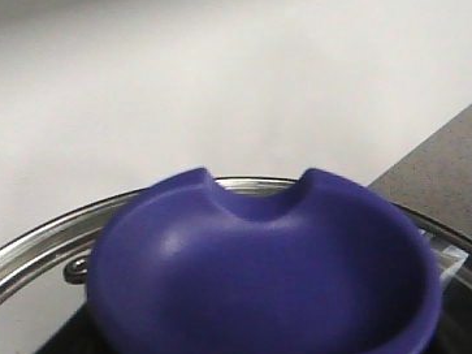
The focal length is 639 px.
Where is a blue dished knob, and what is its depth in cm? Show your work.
Position in the image: (264, 297)
Opposite edges: (87, 292), (441, 297)
Size in pixels = √((441 - 87)² + (297 - 292)²) = 354 px
Physical size ≈ 5.2 cm
Distance = focal length × physical size / size in pixels = 639 × 5.2 / 354 = 9.4 cm
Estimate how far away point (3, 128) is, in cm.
30.0
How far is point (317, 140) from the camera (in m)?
0.551
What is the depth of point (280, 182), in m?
0.202
